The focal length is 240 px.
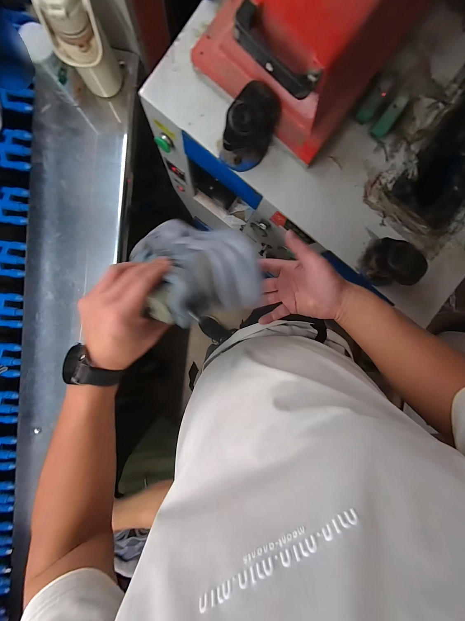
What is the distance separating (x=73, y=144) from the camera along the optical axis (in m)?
0.599

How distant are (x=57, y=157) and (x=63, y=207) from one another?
119mm

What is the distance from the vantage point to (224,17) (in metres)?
0.418

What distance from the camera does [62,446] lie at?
0.931 ft

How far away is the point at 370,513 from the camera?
15.8 cm

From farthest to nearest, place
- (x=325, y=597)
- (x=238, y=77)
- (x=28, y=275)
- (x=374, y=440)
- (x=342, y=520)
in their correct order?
(x=28, y=275), (x=238, y=77), (x=374, y=440), (x=342, y=520), (x=325, y=597)

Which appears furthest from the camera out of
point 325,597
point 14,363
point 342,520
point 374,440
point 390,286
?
point 14,363

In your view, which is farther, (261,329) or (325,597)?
(261,329)

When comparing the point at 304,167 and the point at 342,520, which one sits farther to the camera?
the point at 304,167

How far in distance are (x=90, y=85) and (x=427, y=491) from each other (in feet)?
2.970

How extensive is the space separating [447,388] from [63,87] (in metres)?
0.926

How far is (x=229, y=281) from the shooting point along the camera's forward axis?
276mm

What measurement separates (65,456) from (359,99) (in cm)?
76.2

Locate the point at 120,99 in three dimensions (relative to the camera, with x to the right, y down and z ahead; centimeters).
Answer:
(-29.1, -54.6, 61.9)

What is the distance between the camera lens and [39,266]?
628mm

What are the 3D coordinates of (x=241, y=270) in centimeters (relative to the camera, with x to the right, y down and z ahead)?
(1.0, -4.6, 27.6)

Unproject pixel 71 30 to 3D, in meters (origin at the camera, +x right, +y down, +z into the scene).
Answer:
(-0.294, -0.510, 0.435)

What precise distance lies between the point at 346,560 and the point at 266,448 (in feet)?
0.325

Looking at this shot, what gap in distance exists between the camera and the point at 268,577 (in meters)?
0.157

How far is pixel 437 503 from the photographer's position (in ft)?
0.506

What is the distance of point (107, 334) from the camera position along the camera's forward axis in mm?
268

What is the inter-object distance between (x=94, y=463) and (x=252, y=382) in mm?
216

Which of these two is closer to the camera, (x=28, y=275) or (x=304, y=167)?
(x=304, y=167)
